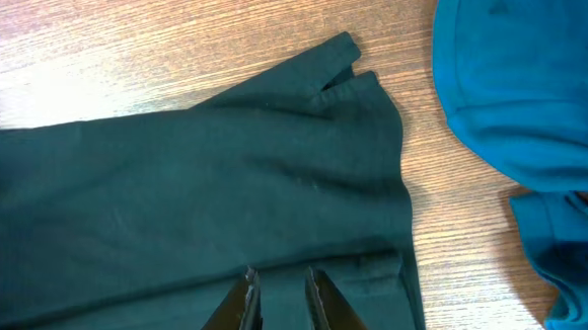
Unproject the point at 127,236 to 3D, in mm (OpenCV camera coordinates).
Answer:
(-133, 57, 259)

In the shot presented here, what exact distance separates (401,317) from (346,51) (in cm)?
19.8

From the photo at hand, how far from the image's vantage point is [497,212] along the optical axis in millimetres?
233

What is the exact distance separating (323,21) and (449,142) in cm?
12.8

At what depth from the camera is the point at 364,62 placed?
0.243 meters

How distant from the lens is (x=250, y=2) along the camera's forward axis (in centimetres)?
25.1

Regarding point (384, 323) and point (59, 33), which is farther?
point (59, 33)

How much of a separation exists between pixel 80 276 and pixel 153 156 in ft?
0.381

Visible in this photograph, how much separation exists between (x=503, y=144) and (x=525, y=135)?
0.017 metres

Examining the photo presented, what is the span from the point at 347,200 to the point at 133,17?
223 millimetres

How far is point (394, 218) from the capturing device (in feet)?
0.783

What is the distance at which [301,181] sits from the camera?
24.5 centimetres

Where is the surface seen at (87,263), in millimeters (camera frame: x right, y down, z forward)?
(-167, 80, 262)

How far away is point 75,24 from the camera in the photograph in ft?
0.867

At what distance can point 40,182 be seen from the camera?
10.48 inches

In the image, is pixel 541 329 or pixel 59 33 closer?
pixel 541 329

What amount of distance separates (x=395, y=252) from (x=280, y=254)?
84 millimetres

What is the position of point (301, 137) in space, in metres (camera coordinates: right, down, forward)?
(0.006, -0.021, 0.245)

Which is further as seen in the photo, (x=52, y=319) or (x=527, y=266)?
(x=52, y=319)

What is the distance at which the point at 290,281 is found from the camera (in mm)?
245

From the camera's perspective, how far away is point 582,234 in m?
0.213
